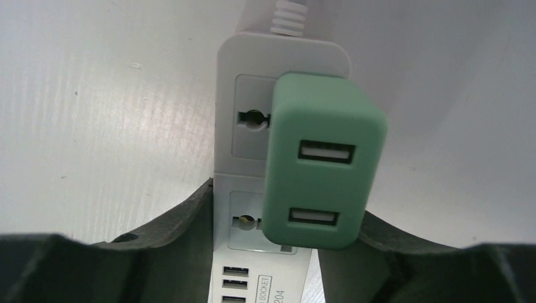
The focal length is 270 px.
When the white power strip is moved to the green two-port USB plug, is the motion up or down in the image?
down
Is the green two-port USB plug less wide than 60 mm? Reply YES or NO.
YES
